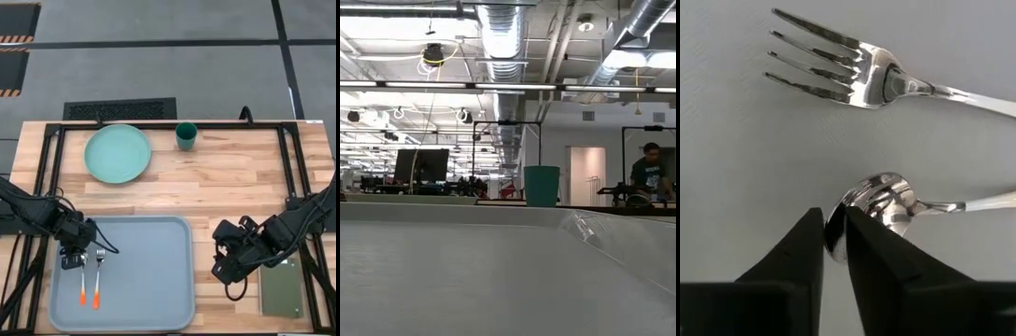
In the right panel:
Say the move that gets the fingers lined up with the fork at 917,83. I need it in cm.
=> Lining the jaws up with the fork at 917,83 requires a translation of 4.0 centimeters right and 4.3 centimeters up.
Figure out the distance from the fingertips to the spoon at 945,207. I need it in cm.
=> From the fingertips, the distance to the spoon at 945,207 comes to 8.0 centimeters.
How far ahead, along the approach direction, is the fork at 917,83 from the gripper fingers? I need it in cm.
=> In the pointing direction, the distance still to close between the jaws and the fork at 917,83 is 4.8 centimeters.
